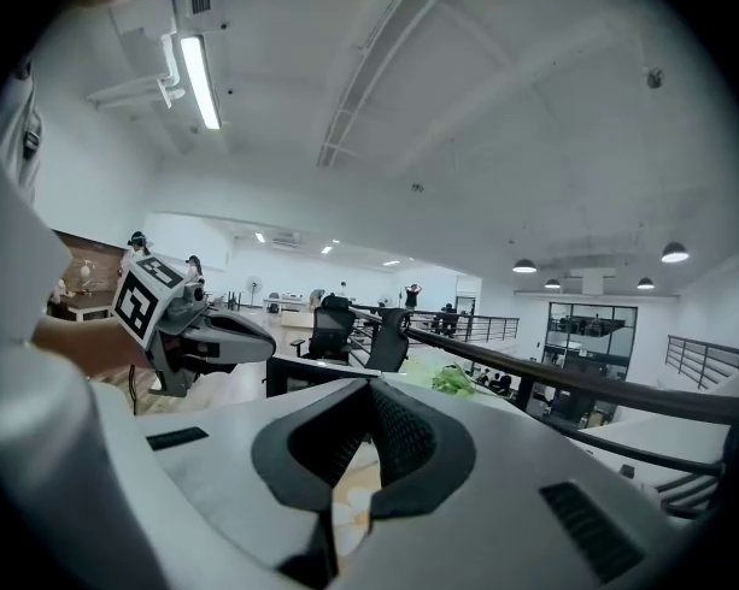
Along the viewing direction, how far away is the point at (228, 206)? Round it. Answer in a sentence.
I'd estimate 2.5 m.
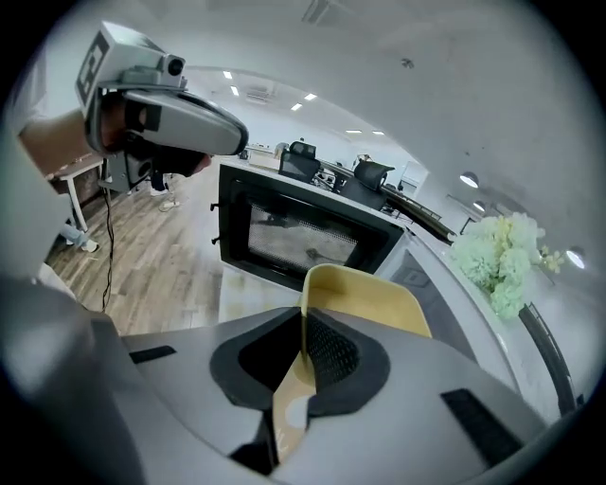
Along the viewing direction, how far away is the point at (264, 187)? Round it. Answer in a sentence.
I'd estimate 0.2 m.
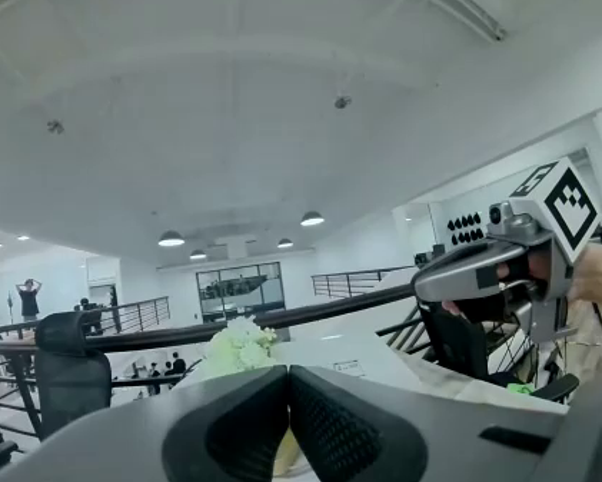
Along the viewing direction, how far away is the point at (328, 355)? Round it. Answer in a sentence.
I'd estimate 0.4 m.
